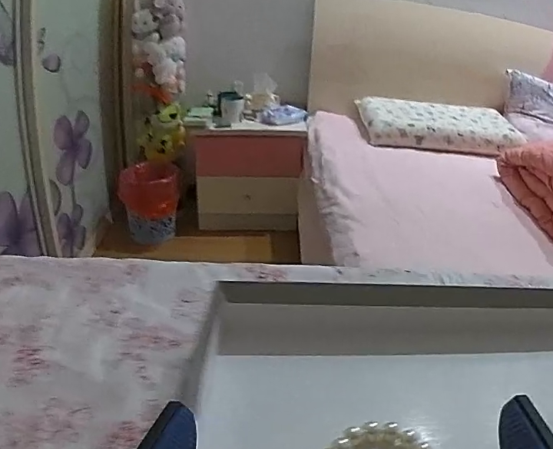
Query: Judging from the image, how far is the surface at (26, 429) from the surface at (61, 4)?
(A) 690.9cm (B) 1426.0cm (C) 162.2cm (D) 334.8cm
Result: (C) 162.2cm
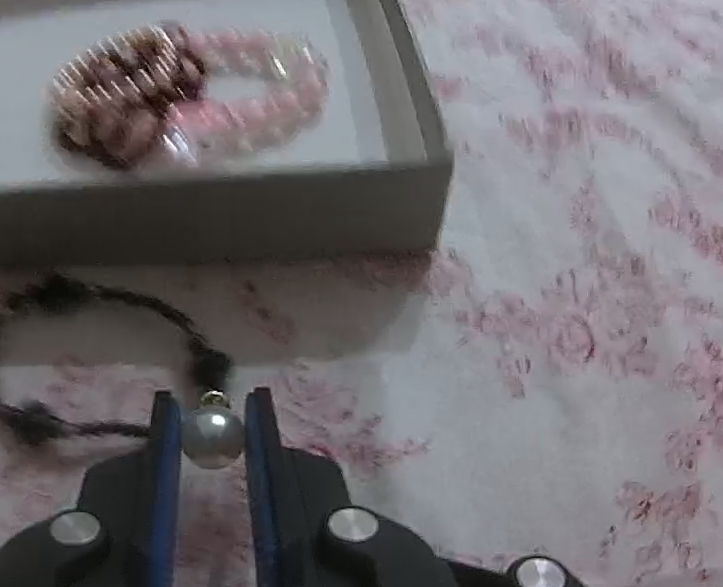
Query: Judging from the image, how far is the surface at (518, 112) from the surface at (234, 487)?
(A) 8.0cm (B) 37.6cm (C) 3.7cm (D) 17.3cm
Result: (D) 17.3cm
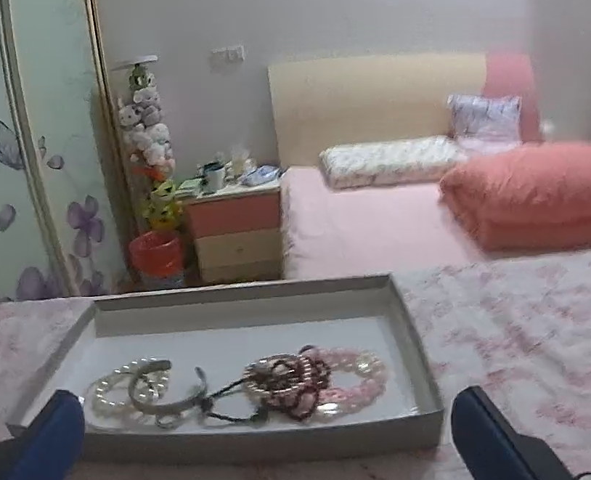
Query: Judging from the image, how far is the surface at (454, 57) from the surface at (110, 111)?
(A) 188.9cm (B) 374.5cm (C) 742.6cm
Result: (A) 188.9cm
